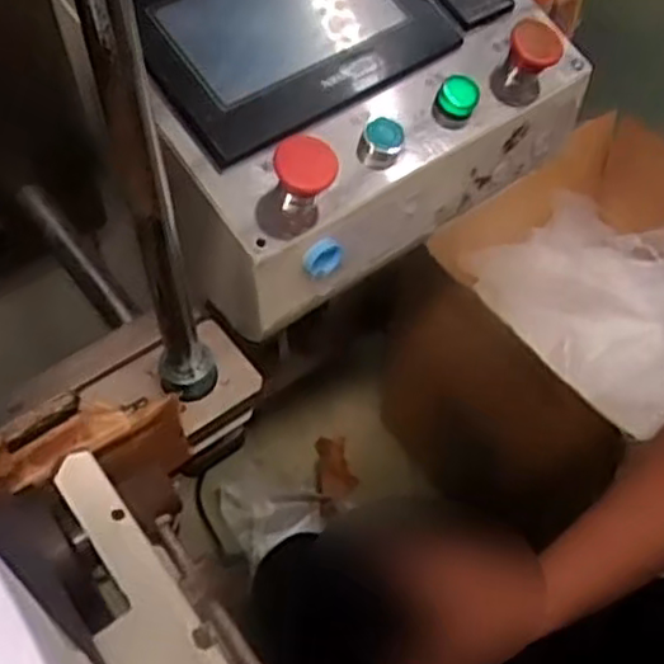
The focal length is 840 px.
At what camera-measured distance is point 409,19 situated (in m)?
0.586

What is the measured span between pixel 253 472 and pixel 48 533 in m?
0.979

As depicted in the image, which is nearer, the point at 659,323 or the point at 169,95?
the point at 169,95

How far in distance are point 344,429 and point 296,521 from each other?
17.5 cm

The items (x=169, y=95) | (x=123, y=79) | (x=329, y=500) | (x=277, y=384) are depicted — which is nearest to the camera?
(x=123, y=79)

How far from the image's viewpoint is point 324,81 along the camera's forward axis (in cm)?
55.3

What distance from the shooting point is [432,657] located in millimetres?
591

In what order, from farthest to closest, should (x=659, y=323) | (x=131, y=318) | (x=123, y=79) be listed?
(x=659, y=323) → (x=131, y=318) → (x=123, y=79)

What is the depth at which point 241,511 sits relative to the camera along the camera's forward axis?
1.282 metres

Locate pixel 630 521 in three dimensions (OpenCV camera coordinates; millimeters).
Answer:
(167, 106, 471)

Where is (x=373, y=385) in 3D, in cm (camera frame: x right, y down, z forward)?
(6.7, 8.3, 132.9)

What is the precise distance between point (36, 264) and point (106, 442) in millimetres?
315

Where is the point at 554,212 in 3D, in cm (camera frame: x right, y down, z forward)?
(30.2, -16.2, 111.6)

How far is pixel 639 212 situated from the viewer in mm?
1145

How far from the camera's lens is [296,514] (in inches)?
48.28

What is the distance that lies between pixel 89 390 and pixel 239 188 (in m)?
0.155

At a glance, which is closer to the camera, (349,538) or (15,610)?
(15,610)

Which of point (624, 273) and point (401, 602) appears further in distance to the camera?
point (624, 273)

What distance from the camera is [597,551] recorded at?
0.487 meters

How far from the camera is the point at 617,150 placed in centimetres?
106.3

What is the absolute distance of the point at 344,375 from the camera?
131.5 centimetres

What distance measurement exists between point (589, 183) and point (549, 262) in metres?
0.119

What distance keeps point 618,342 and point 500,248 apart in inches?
9.41
